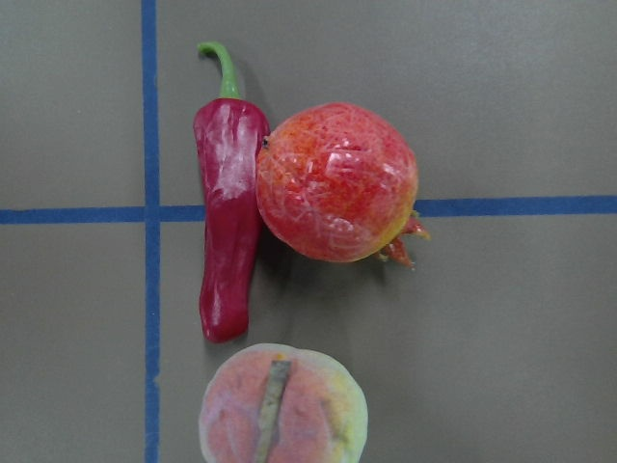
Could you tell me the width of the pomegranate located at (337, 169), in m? approx. 0.068m
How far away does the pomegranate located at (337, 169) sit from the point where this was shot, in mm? approx. 167mm
